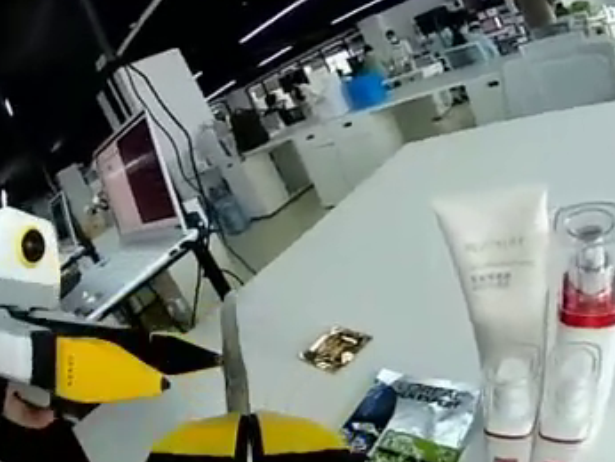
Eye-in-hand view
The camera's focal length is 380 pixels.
range to the white tube at column 493, row 336	0.185m.
range to the computer monitor at column 137, row 176	0.672m.
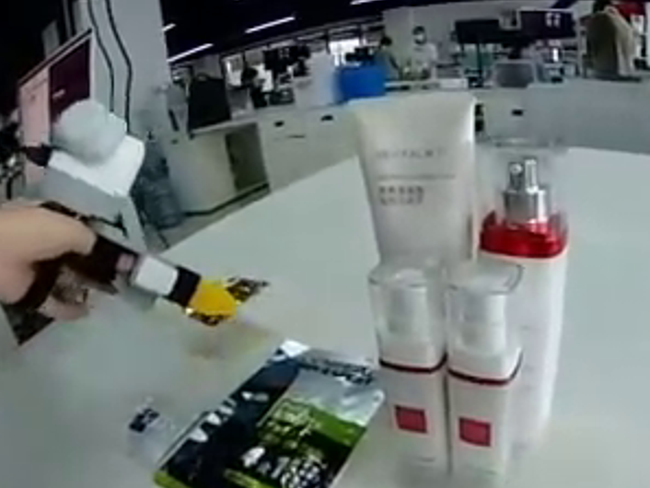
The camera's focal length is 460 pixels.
range to the surface at column 353, row 370	0.318m.
range to the tall white tube at column 419, row 193	0.210m.
